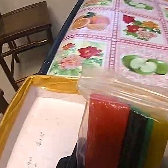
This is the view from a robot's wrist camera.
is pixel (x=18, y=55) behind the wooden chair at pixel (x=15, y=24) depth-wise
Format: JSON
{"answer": true}
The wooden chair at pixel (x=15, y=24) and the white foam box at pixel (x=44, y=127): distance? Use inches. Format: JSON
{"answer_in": 40.3}
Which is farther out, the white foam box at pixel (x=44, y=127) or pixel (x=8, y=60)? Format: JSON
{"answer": "pixel (x=8, y=60)"}
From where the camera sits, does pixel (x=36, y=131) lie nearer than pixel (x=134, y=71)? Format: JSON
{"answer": true}
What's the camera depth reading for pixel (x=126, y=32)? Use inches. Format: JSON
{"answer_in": 14.0}
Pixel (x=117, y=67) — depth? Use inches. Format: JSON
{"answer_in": 11.3}
